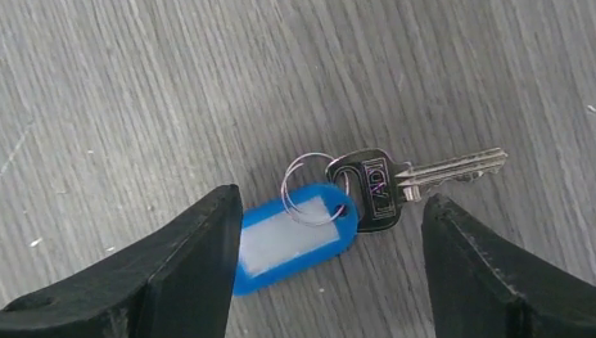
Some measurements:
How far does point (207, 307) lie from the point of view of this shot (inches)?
Roughly 4.6 inches
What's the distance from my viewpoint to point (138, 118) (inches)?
Roughly 6.5 inches
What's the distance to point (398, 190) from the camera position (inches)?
Roughly 6.4 inches
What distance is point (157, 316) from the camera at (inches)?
Roughly 3.3 inches
